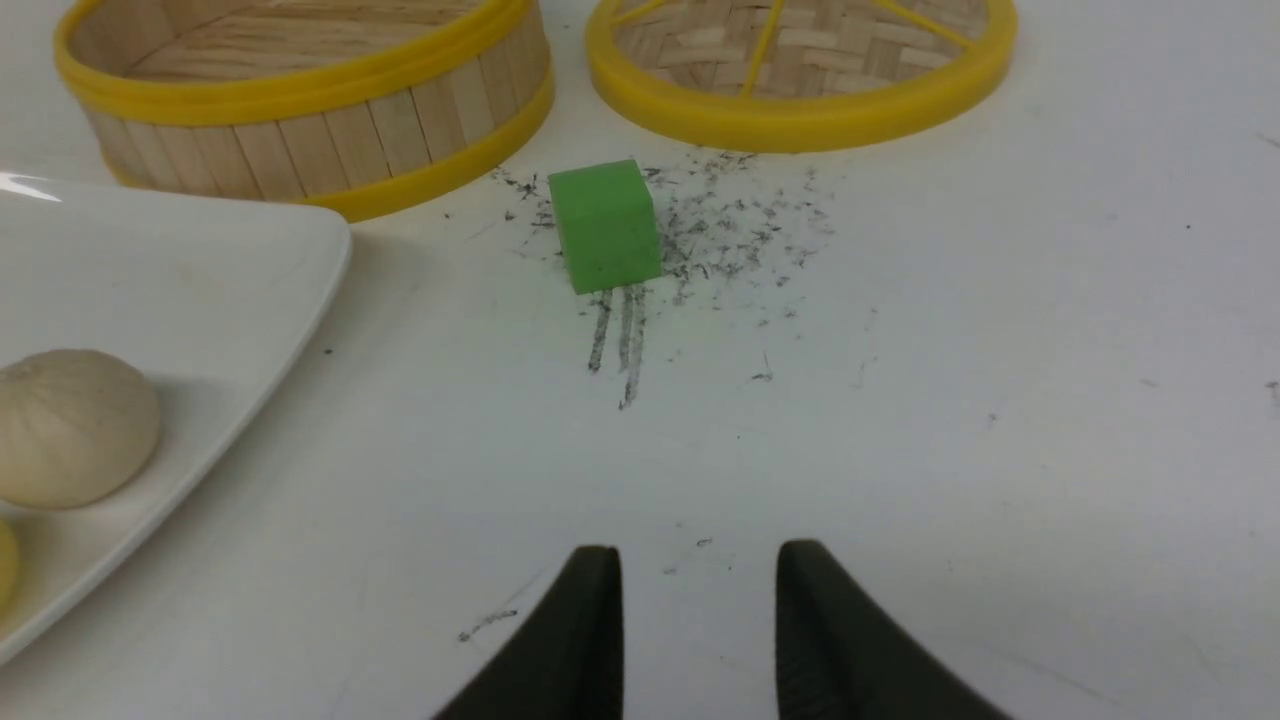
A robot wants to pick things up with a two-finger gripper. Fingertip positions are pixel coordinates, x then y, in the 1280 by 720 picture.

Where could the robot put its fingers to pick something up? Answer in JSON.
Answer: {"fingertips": [[534, 258], [679, 233]]}

